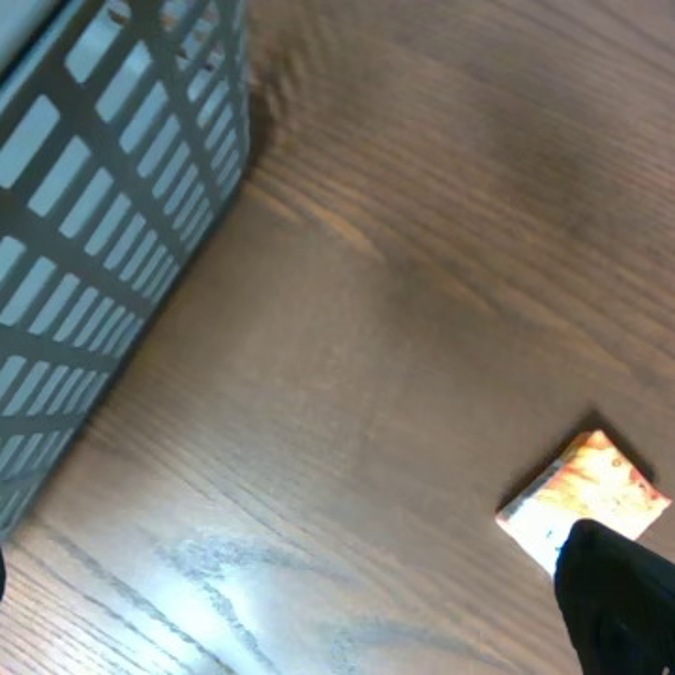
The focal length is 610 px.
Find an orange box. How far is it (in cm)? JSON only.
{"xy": [584, 495], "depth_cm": 32.5}
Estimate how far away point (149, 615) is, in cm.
36.9
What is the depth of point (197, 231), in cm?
35.3
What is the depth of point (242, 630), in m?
0.362
